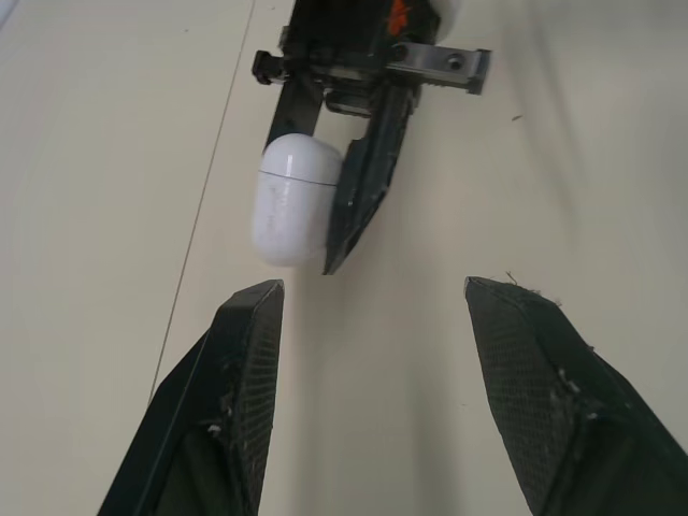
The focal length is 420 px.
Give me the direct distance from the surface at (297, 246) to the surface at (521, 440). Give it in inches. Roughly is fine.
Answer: 4
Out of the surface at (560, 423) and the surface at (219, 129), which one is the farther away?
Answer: surface at (219, 129)
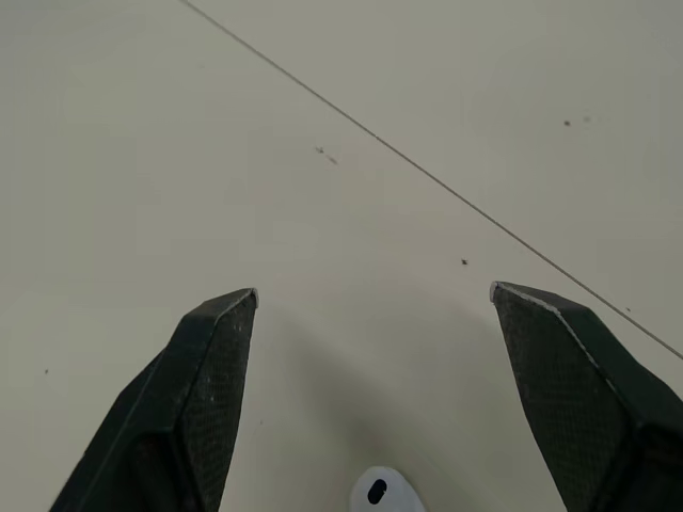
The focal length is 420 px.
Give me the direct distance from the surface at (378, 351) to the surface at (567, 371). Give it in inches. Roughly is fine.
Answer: 3
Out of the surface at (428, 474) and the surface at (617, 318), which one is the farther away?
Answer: surface at (617, 318)
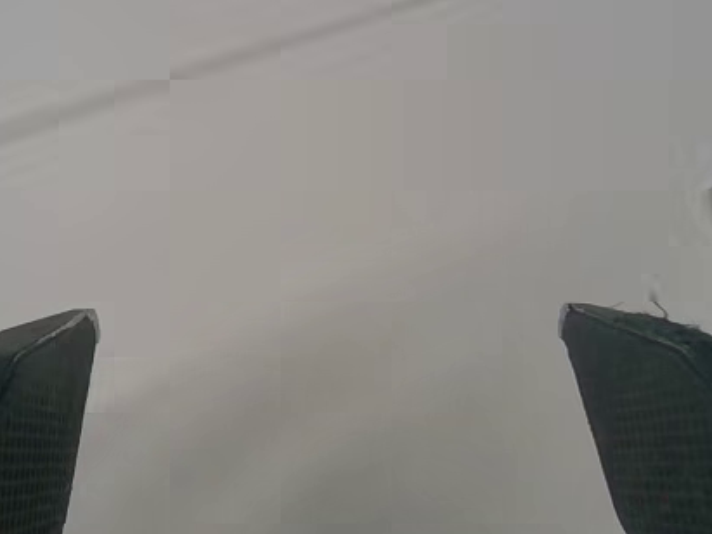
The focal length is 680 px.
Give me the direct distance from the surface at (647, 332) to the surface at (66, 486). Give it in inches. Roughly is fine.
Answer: 3
